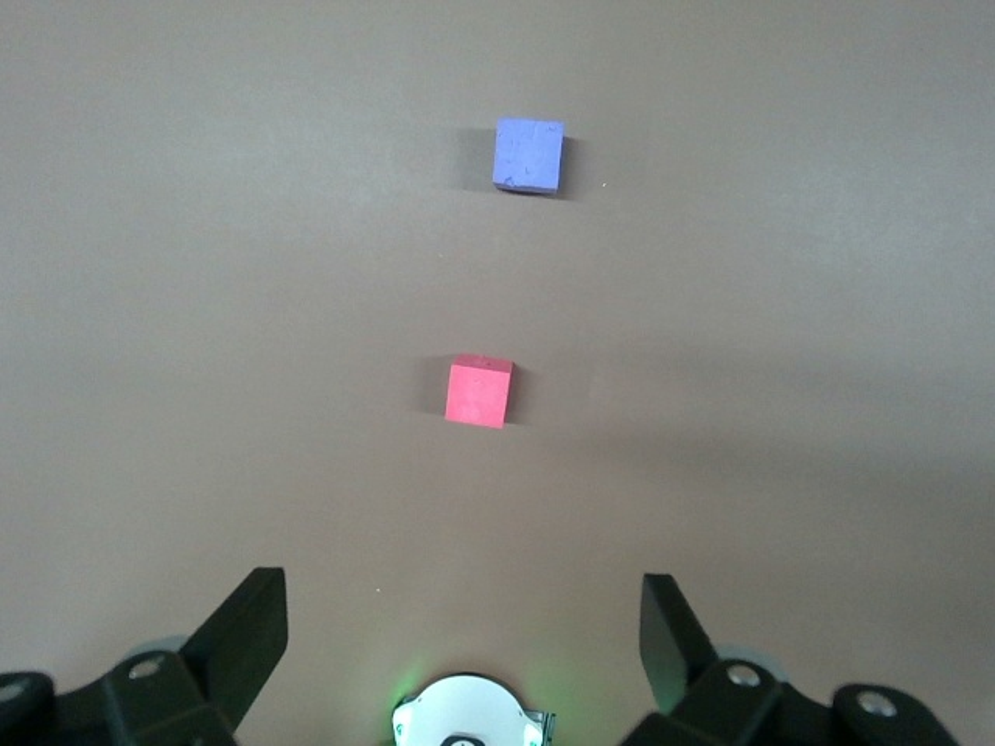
Looking down the gripper's axis, the fingertips are behind the red-pink cube by 44.7cm.
